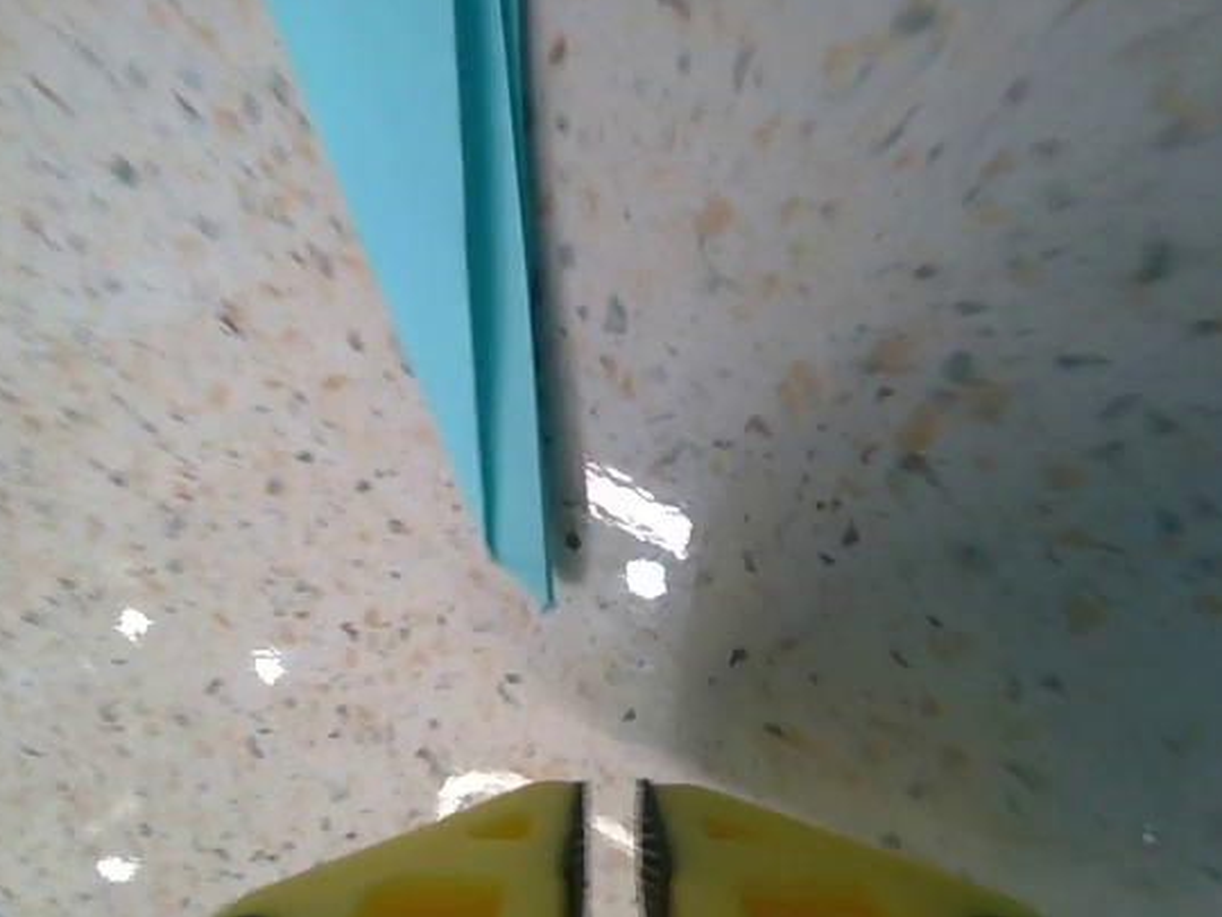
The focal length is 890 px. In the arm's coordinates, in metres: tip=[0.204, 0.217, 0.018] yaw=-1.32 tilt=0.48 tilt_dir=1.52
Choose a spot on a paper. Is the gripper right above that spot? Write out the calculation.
Paper: at (401, 35)
Spot straight below the gripper: (663, 760)
Error right in the picture: about -0.027 m
Error up in the picture: about 0.079 m
Picture right, in the arm's axes = (cos(yaw), sin(yaw)) = (cos(-1.32), sin(-1.32)) = (0.248, -0.969)
Picture up, in the arm's axes = (-sin(yaw), cos(yaw)) = (0.969, 0.248)
Move = error right * picture right + error up * picture up = -0.027 * (0.248, -0.969) + 0.079 * (0.969, 0.248) = (0.070, 0.046) m
New position = tip + move = (0.204, 0.217) + (0.070, 0.046) = (0.274, 0.263) m
Distance to move = sqrt(0.070^2 + 0.046^2) = 0.084 m
Lined up (within 0.02 m)? 0.084 >= 0.02, so no
